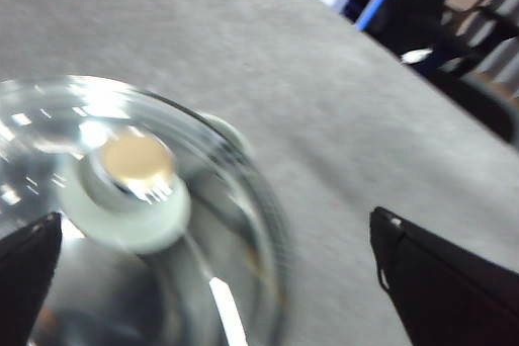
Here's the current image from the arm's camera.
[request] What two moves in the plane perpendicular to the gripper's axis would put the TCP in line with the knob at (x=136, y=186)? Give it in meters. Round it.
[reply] 0.04 to the left, 0.04 down
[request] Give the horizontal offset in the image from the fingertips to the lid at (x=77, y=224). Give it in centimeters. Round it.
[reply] 7 to the left
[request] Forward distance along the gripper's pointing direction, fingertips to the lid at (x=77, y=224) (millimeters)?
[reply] 94
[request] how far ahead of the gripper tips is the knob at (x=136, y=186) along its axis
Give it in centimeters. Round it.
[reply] 9
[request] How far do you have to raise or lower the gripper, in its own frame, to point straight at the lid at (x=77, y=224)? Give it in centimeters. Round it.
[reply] 6 down
